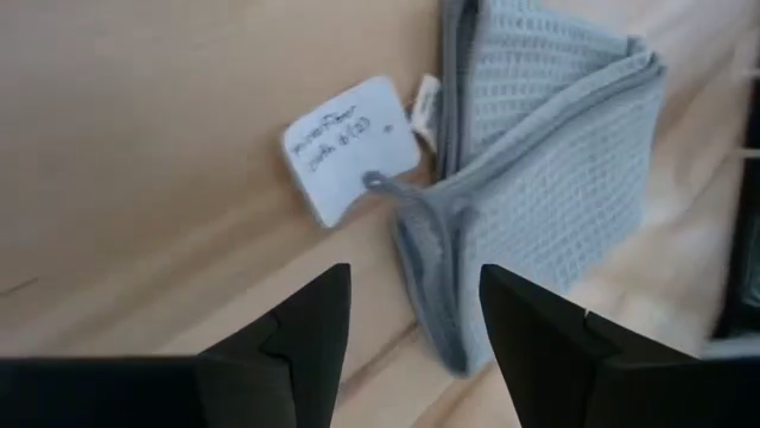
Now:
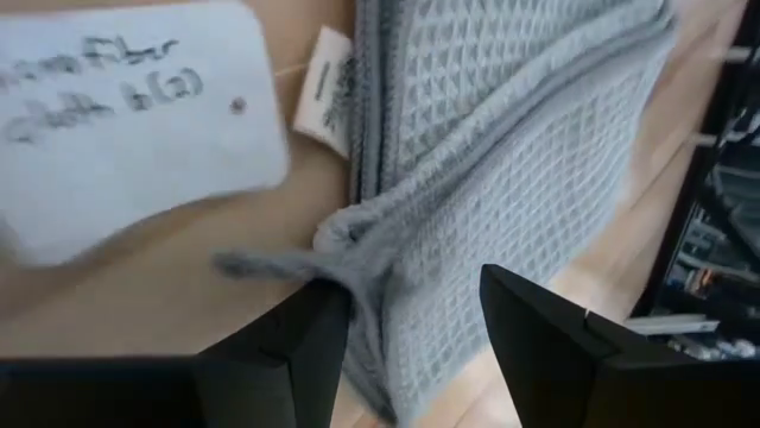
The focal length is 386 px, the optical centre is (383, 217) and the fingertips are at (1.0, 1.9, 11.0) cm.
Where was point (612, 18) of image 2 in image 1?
[611, 69]
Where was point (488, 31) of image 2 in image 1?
[522, 77]
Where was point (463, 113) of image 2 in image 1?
[508, 127]
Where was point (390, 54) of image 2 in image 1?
[463, 88]
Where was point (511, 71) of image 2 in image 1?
[539, 103]
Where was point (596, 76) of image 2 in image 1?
[603, 108]
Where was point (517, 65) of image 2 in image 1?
[544, 100]
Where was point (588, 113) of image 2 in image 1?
[601, 134]
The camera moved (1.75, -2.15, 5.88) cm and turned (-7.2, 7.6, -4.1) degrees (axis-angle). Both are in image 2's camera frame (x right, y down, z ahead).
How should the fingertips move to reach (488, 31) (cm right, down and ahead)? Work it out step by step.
Same point in image 1: (522, 77)
Lens distortion: small
Without the rotation = (522, 77) rotated by (7.2, -7.6, 4.1) degrees = (484, 35)
Parallax in x = 484 - 488 = -4 px, too small to triangulate
Depth by eye: about 11.4 cm
Right of the camera = (x - centre x) * depth / focal length = (488 - 383) * 11.4 / 386 = 3.1 cm
Down from the camera = (y - centre y) * depth / focal length = (31 - 217) * 11.4 / 386 = -5.5 cm
Offset = (right, down, depth) - fingertips = (3.1, -5.5, 11.4) - (1.0, 1.9, 11.0) = (2.1, -7.4, 0.4) cm
Would closing now pinch that exact spot? no
